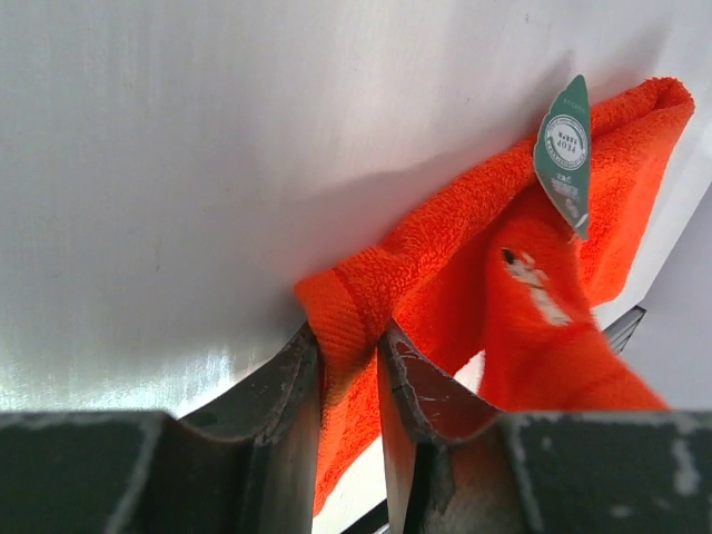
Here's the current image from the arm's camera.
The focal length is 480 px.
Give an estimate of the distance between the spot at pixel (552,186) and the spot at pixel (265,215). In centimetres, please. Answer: 10.9cm.
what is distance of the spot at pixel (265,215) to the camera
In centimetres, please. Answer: 11.7cm.
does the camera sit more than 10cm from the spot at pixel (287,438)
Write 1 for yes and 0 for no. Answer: 0
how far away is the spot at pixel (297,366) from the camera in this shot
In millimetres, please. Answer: 101mm.
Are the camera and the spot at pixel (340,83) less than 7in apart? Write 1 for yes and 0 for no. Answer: 1
